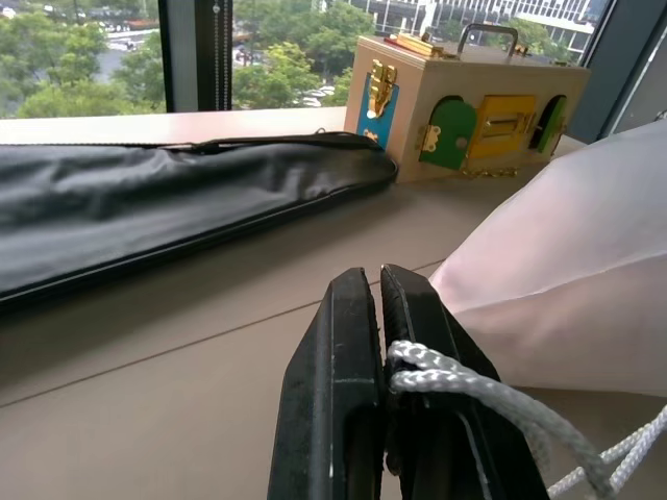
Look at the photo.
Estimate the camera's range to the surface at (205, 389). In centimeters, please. 19cm
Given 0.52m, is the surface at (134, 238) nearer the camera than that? Yes
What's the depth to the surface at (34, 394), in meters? 0.17m
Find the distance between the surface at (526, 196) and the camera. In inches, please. 8in
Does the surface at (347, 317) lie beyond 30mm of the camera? Yes
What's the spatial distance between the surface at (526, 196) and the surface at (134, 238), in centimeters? 23cm
